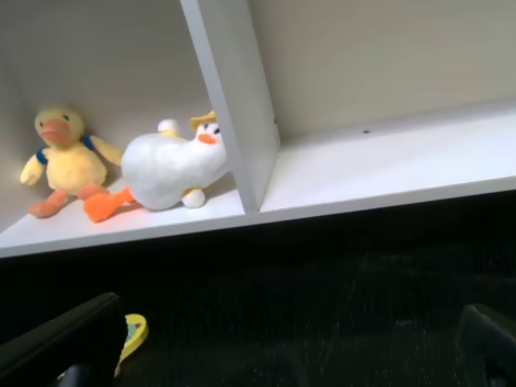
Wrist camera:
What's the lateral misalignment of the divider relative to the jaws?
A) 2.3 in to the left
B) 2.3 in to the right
A)

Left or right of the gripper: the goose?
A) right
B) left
B)

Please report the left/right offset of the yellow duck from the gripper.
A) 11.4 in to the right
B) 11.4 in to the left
B)

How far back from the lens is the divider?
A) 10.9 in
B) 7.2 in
A)

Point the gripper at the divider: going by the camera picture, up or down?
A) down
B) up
B)

